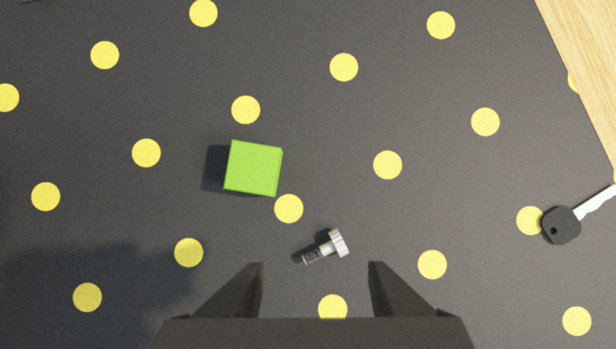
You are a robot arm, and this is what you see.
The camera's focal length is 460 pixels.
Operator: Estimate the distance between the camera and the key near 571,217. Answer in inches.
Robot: 9.5
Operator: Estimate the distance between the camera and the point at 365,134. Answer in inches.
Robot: 9.7
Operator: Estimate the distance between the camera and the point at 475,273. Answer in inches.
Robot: 9.6
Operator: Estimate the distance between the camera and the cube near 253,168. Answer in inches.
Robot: 8.7
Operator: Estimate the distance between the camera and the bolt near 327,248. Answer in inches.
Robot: 9.2
